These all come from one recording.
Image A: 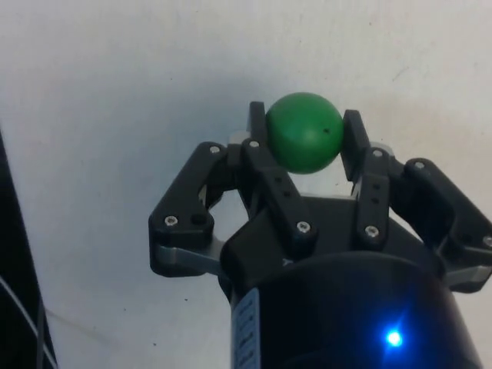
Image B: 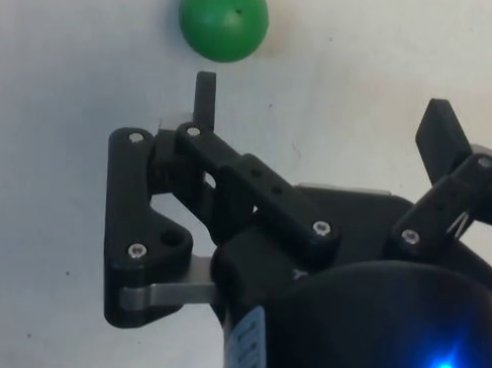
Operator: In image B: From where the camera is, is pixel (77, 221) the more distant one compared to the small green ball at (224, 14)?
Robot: yes
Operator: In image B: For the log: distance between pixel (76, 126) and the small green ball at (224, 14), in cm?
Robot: 13.3 cm
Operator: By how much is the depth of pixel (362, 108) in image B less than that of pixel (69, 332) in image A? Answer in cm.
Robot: 17.4 cm
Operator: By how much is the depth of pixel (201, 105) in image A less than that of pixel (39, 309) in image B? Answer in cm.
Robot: 12.4 cm
